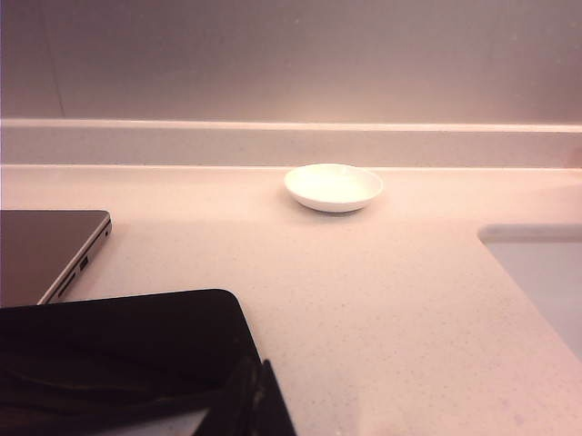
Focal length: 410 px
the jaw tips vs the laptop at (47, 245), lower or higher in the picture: Lower.
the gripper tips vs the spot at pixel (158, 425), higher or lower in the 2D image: Higher.
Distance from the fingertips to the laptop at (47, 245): 10.5 in.
